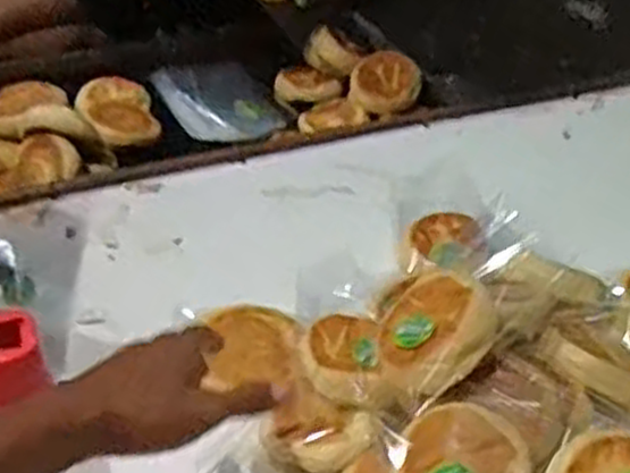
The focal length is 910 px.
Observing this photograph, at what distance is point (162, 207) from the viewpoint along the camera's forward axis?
0.988 m

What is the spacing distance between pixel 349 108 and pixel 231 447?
0.744 metres

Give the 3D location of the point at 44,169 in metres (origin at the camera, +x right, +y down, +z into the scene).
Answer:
(-0.322, -0.080, 1.121)

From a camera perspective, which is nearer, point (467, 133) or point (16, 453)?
point (16, 453)

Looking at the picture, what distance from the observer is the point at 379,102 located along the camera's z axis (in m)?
1.351

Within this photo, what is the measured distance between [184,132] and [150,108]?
0.065 meters

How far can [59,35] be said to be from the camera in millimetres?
1410

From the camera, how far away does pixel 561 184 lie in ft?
3.320

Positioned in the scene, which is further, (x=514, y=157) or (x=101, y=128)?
(x=101, y=128)

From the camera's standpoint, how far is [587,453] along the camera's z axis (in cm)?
59.9

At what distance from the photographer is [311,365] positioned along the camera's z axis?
0.738m

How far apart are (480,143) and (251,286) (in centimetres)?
35.2

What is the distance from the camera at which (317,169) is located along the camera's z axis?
41.21 inches

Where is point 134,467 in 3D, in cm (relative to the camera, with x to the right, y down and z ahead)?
(-14.1, 18.1, 71.8)

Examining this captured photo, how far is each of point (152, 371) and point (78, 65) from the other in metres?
1.021

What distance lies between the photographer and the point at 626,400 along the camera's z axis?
747 millimetres

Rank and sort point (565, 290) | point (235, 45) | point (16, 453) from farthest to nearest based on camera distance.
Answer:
point (235, 45), point (565, 290), point (16, 453)

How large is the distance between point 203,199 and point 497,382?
0.440 meters

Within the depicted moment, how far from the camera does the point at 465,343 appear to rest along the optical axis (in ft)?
2.226

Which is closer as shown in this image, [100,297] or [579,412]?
[579,412]

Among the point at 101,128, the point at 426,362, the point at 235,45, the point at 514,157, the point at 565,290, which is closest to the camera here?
the point at 426,362

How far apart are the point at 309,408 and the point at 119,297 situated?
25.7cm

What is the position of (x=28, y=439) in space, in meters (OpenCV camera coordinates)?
(-0.131, 0.094, 0.427)
